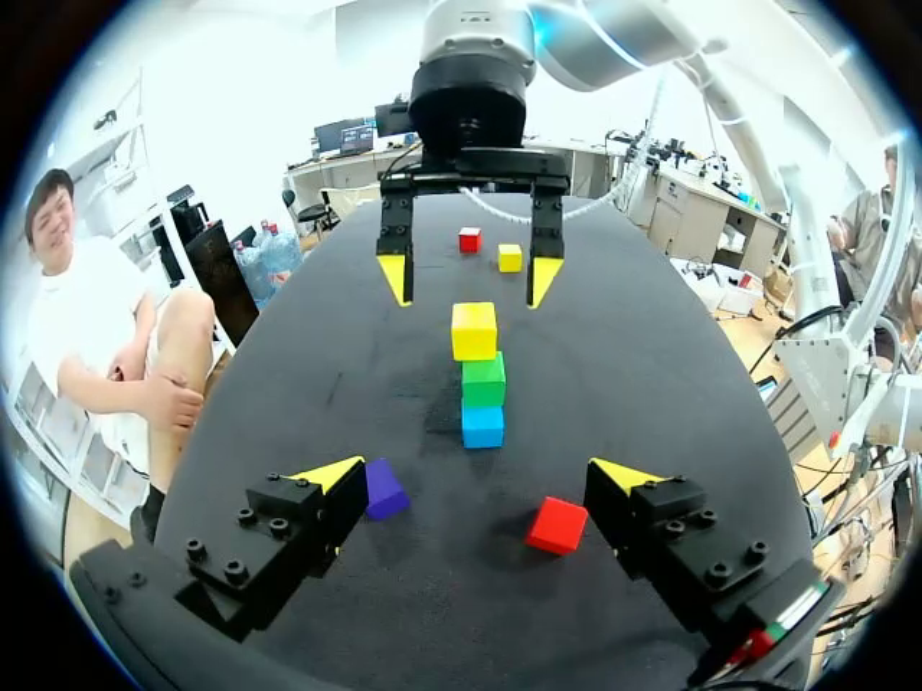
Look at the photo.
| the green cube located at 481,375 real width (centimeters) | 3 |
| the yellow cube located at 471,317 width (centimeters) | 3 |
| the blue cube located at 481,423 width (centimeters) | 3 |
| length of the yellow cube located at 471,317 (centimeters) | 4 |
